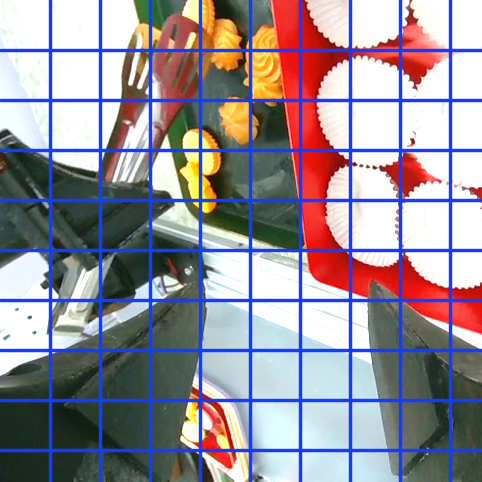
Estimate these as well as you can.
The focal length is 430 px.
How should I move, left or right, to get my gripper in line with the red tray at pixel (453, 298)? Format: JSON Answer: {"answer": "right"}
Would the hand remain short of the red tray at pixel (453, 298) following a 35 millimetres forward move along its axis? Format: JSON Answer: {"answer": true}
